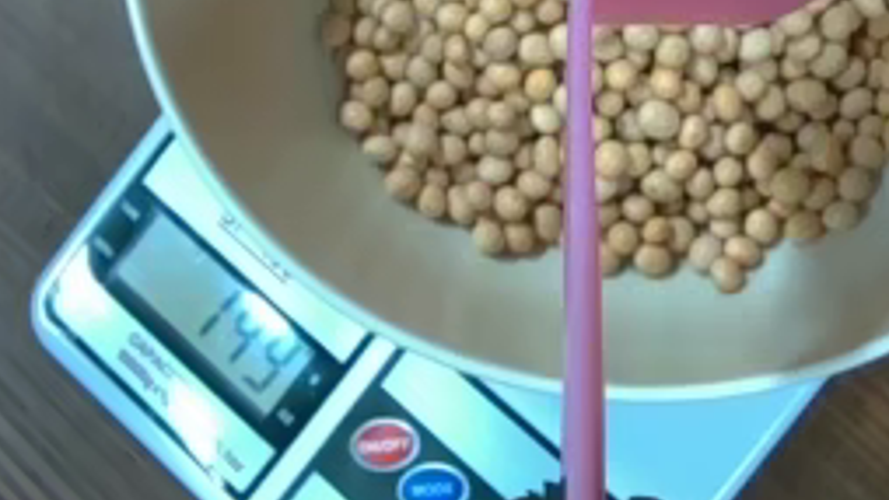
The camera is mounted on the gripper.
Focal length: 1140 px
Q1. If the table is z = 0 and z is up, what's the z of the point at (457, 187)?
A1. 2.0 inches.

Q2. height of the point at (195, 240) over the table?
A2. 0.7 inches.

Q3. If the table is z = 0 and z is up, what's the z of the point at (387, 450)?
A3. 0.7 inches.

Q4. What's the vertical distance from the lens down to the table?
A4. 10.3 inches.

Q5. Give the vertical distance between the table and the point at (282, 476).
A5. 0.6 inches.

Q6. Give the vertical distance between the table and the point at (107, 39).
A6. 0.0 inches.

